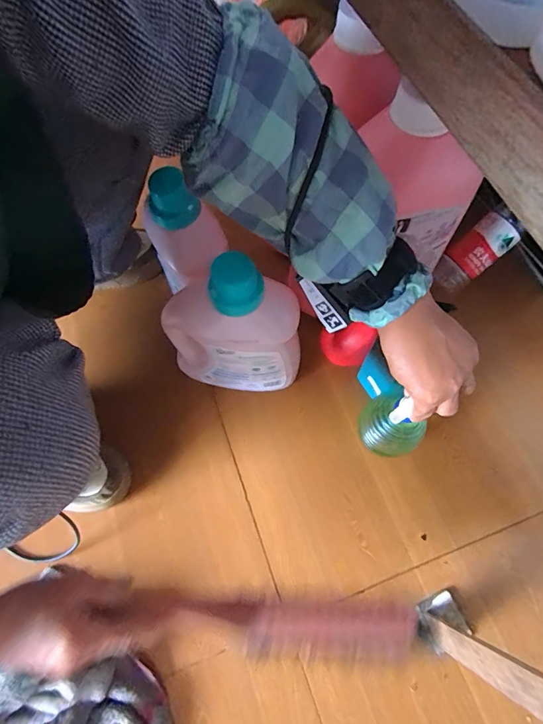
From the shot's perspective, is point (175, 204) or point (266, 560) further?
point (266, 560)

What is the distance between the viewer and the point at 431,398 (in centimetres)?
36.9

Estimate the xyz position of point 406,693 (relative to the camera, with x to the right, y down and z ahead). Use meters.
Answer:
(0.159, 0.391, 0.469)

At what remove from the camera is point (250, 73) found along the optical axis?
0.246 m

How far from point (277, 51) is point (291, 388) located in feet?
1.420

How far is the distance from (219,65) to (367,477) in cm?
50.4

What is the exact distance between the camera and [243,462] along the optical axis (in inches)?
22.75

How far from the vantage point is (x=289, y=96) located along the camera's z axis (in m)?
0.258

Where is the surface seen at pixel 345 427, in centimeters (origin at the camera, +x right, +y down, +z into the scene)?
(11.0, 9.8, 59.2)

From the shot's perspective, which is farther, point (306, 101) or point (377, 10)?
point (306, 101)

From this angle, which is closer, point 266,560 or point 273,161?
point 273,161

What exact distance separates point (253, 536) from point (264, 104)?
49.3 centimetres

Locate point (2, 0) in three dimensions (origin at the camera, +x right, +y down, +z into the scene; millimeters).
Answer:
(-130, -175, 193)

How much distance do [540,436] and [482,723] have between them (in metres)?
0.366

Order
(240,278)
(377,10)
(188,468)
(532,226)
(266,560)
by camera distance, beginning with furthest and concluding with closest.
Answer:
(188,468)
(266,560)
(240,278)
(377,10)
(532,226)

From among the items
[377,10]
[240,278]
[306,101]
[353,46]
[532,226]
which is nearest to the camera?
[532,226]

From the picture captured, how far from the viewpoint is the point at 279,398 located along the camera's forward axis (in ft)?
1.986

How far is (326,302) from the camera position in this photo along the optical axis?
0.379m

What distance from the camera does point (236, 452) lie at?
0.583m

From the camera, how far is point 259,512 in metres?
0.554

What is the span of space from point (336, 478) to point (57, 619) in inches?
14.38

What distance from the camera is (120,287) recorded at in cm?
67.8

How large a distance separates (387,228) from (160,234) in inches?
11.42
